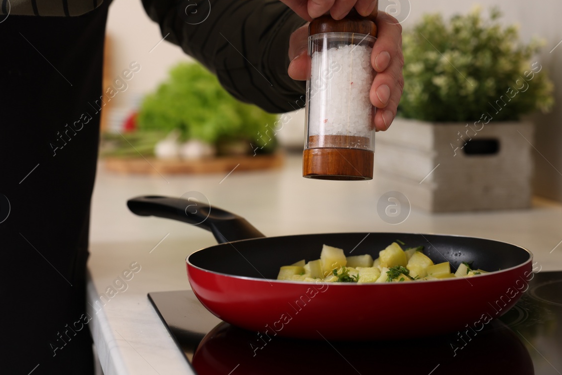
The wooden planter box is how far from the camera? Round it.
149 centimeters.
The salt grinder is how far from the camera? Round it.
89 centimeters.
The red frying pan is how far from the camera? Round it.
81 centimeters.
Point (56, 83) is how far from the camera? Round it.
109 centimeters.
Point (468, 141) is how far from the camera? Round it.
150 centimeters.
Point (71, 144) is how far from the camera? Round it.
110 centimeters.
Let me know the depth of point (361, 170). Round it.
88 centimeters.
Please give distance of the red frying pan at (342, 305) from the salt grinder at (340, 99). Round it.
17 centimeters.
